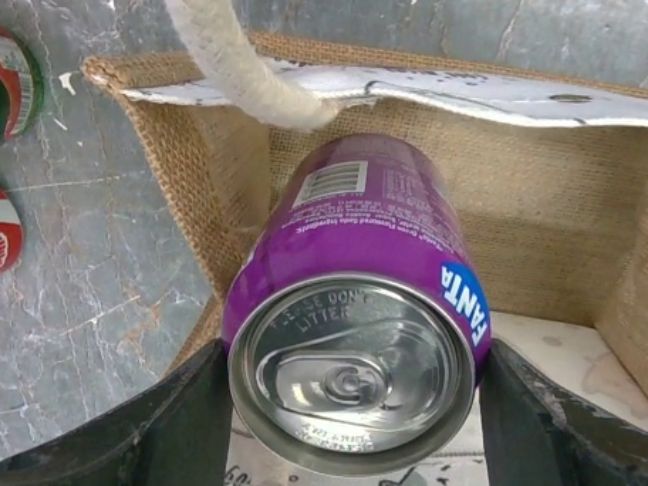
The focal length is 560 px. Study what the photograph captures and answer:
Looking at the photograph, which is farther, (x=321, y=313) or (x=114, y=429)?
(x=321, y=313)

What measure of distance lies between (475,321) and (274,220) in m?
0.058

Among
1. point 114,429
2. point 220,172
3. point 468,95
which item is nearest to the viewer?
point 114,429

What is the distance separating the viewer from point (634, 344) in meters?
0.240

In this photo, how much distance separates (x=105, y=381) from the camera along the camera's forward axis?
361 millimetres

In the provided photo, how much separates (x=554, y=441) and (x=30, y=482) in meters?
0.071

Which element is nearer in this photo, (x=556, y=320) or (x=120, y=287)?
(x=556, y=320)

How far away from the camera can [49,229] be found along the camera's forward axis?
32.7cm

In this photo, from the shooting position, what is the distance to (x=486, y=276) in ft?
0.995

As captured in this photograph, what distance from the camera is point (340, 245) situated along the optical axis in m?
0.123

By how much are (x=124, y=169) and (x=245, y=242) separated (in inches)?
5.89

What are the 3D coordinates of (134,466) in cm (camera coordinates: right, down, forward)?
(-2.7, 3.2, 7.8)

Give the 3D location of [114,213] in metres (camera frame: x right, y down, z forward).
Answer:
(-0.116, -0.016, 0.318)

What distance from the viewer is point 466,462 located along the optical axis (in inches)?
7.30

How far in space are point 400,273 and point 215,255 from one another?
0.234ft

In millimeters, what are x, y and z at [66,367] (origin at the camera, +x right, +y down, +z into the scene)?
(-164, 80, 361)

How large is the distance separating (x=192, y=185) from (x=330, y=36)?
145 mm

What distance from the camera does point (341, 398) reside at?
0.128 meters

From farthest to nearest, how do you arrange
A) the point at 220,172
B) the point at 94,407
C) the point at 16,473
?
the point at 94,407
the point at 220,172
the point at 16,473

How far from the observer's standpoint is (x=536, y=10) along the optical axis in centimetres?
25.6

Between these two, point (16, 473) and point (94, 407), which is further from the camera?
point (94, 407)

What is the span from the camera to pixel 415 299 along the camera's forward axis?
11.7 cm

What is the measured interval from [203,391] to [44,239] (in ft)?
0.848
